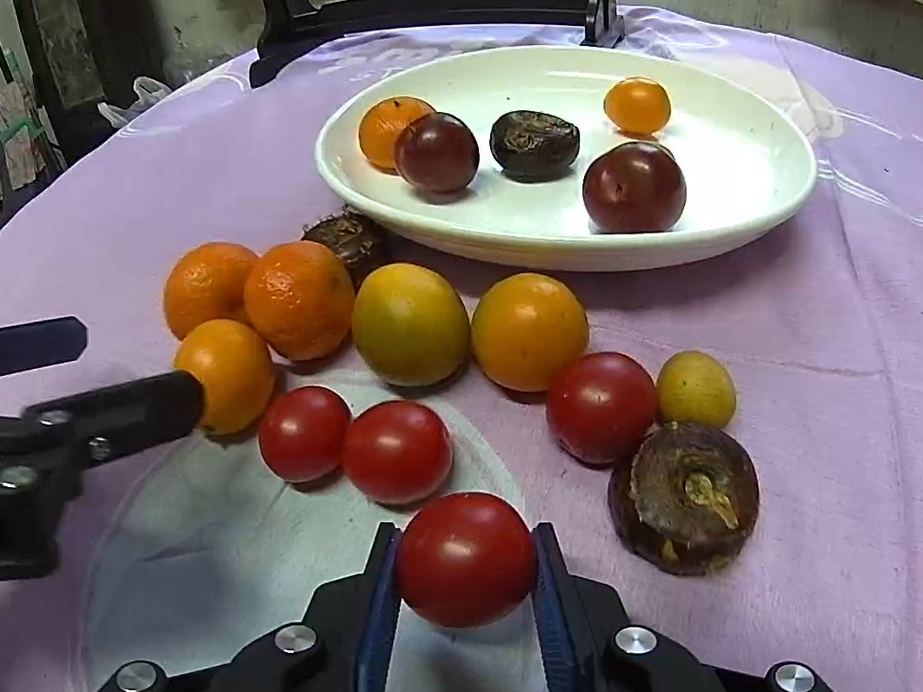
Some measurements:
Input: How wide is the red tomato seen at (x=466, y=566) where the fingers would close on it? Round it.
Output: 3cm
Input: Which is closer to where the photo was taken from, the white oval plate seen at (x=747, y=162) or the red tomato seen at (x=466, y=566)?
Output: the red tomato
